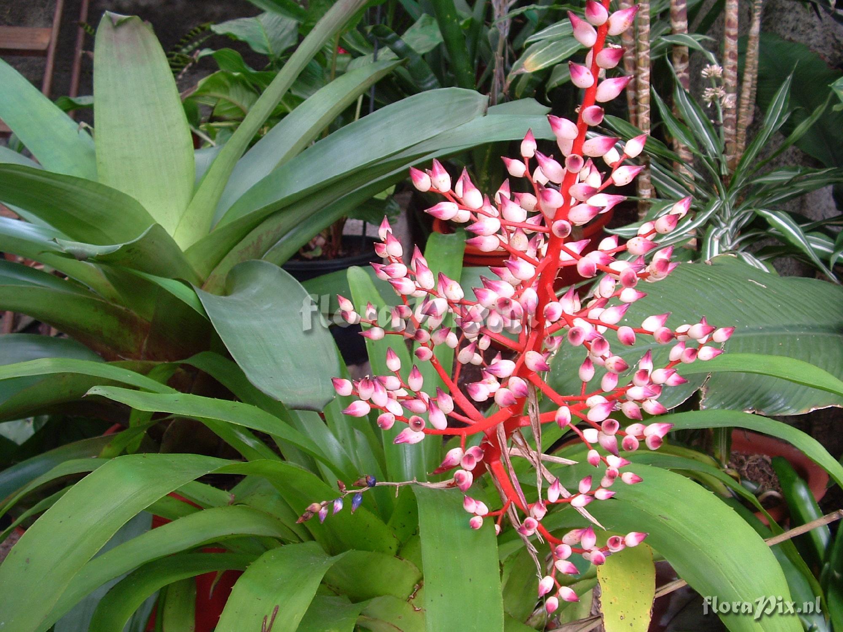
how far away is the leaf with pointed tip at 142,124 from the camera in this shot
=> 791 mm
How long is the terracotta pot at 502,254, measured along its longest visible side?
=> 231 mm
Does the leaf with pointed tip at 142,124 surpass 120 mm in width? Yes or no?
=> no
